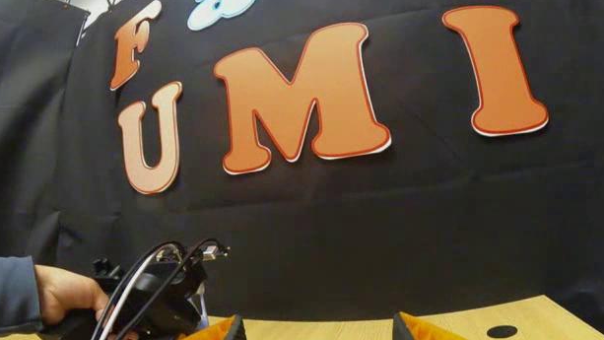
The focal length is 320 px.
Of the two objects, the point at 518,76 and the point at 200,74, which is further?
the point at 200,74

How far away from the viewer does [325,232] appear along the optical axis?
0.560 metres

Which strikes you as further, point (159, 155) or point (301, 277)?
point (159, 155)

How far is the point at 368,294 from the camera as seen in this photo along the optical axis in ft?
1.766

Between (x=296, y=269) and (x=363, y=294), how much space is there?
140mm

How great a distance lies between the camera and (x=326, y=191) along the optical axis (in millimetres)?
556

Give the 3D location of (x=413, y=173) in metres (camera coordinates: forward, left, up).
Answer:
(0.501, -0.184, -0.006)

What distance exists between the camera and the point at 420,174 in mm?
497

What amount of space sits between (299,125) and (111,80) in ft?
2.101

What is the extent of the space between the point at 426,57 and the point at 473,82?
94 millimetres

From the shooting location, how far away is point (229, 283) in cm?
64.1

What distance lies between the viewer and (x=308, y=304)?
579mm

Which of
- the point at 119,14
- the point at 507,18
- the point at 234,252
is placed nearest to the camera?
the point at 507,18

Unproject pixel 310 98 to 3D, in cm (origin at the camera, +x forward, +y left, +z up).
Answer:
(55.3, -1.5, 14.6)

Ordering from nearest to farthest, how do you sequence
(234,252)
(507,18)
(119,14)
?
(507,18) → (234,252) → (119,14)

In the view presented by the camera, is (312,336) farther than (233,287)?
No

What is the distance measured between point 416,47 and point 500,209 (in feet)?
1.132

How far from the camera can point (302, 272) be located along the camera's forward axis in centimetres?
58.1

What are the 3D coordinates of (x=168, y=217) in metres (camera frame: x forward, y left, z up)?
(0.690, 0.314, -0.123)

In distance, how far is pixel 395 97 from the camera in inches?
19.85

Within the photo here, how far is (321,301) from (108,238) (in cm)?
61.2

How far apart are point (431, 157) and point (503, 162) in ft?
0.414

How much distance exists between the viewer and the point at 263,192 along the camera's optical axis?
23.61 inches
